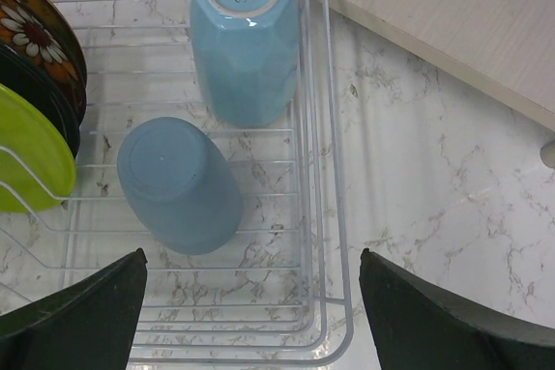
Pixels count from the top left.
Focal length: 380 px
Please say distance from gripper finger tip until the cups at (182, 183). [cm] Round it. around 8 centimeters
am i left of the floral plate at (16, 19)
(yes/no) no
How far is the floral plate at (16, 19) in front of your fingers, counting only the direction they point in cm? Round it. around 18 centimeters
